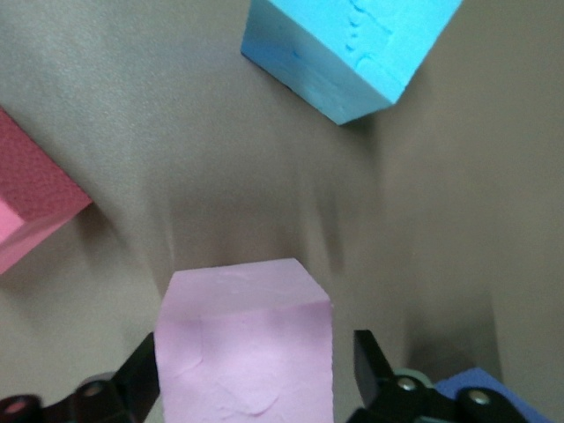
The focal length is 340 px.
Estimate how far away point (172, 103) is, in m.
0.16
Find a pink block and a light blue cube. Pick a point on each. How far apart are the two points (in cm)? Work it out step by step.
Pink block: pixel (243, 341), depth ~ 11.7 cm
Light blue cube: pixel (347, 55), depth ~ 11.4 cm
Difference in the image plane ~ 10.4 cm
Depth difference = 11.7 - 11.4 = 0.3 cm
Total distance = sqrt(difference in the image plane**2 + depth difference**2) = sqrt(10.4**2 + 0.3**2) = 10.4 cm
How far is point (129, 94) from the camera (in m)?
0.16
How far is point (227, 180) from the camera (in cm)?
17.0
